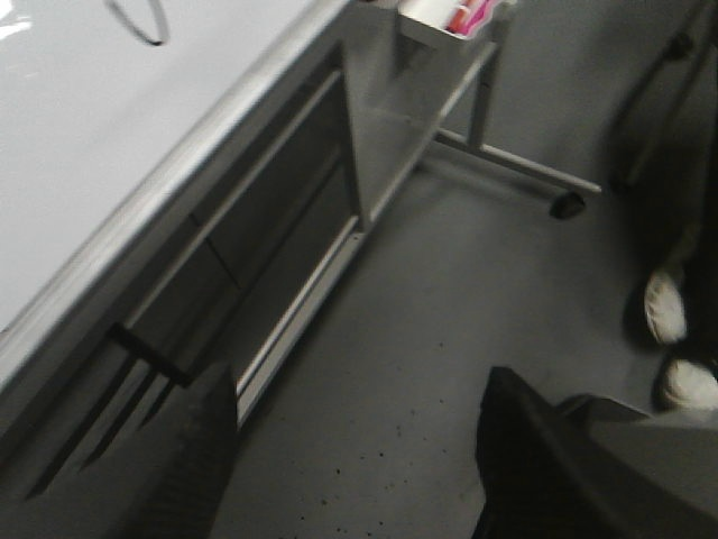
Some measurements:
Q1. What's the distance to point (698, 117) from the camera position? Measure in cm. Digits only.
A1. 128.7

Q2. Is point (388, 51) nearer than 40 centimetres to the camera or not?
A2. no

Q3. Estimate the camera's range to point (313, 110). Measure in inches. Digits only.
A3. 20.6

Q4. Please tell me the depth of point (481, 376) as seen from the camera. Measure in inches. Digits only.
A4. 41.6

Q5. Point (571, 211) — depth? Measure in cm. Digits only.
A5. 119.5

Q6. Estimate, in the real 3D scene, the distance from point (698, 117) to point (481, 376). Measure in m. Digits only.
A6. 0.806

